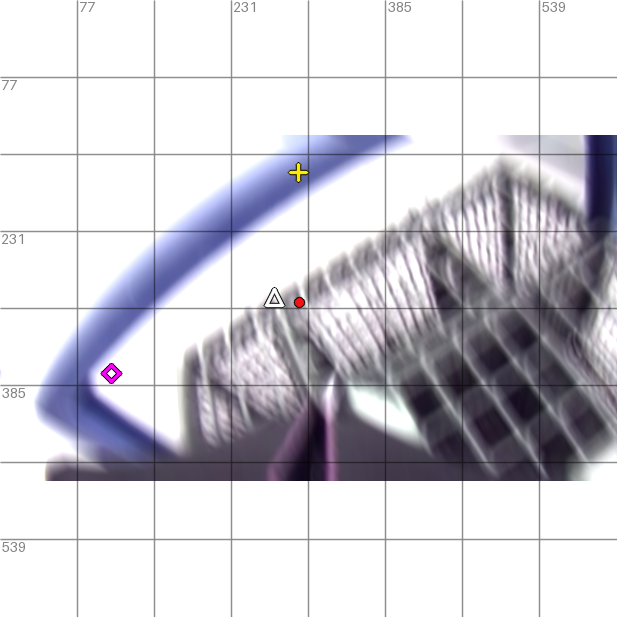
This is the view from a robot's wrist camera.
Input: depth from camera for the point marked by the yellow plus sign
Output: 6.9cm
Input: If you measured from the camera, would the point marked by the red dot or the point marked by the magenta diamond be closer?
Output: the point marked by the red dot
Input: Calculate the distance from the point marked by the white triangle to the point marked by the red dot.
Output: 1.3cm
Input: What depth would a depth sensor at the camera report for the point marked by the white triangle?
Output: 19.0cm
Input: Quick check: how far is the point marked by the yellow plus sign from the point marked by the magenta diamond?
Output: 44.6cm
